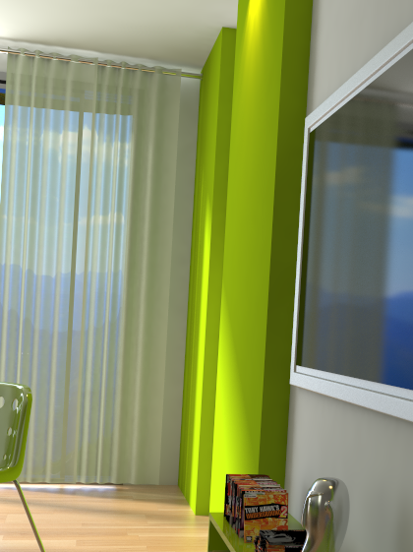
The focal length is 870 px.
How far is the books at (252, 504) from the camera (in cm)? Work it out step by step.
Opposite edges: (251, 474), (251, 543)
Physical size ≈ 22.3 cm
Apparent size = 543 − 474 = 69 px
Distance from the camera = focal length × physical size ÷ apparent size = 870 × 22.3 ÷ 69 = 281.2 cm
